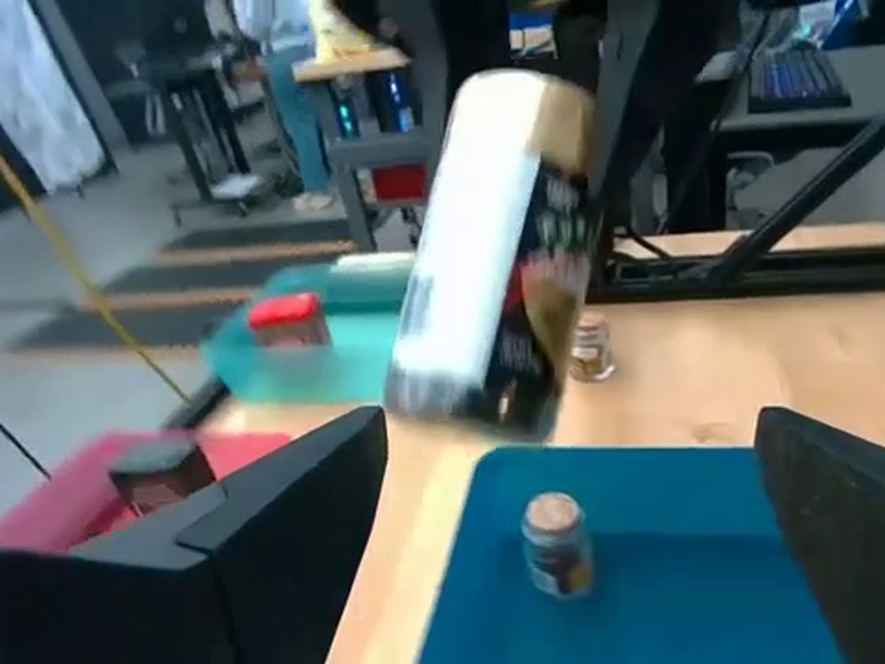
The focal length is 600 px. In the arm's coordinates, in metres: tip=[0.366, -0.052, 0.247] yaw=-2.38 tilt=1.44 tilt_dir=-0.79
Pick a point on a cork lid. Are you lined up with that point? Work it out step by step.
Cork lid: at (554, 509)
Spot straight below the gripper: below the picture
Gap right in the picture ~ -0.012 m
Gap up in the picture ~ 0.173 m
Picture right, in the arm's axes = (cos(yaw), sin(yaw)) = (cos(-2.38), sin(-2.38)) = (-0.724, -0.690)
Picture up, in the arm's axes = (-sin(yaw), cos(yaw)) = (0.690, -0.724)
Move = gap right * picture right + gap up * picture up = -0.012 * (-0.724, -0.690) + 0.173 * (0.690, -0.724) = (0.128, -0.117) m
Goal = tip + move = (0.366, -0.052) + (0.128, -0.117) = (0.494, -0.169) m
Distance to move = sqrt(0.128**2 + (-0.117)**2) = 0.173 m
Lined up (within 0.02 m)? 0.173 >= 0.02, so no
